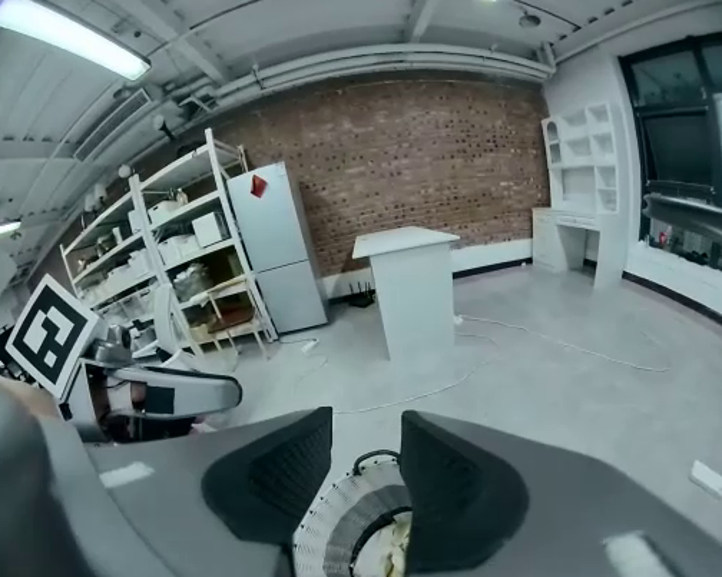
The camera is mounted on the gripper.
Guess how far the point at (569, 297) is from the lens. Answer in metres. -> 1.49 m.
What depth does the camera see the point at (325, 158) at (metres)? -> 2.08 m.
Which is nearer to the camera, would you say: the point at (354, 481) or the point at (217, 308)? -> The point at (354, 481).
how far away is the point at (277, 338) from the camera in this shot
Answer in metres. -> 1.98 m.
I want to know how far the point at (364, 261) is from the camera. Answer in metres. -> 2.44 m.
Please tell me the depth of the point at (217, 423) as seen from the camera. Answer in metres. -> 1.07 m.
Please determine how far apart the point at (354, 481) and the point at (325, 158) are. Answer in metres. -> 2.51 m.
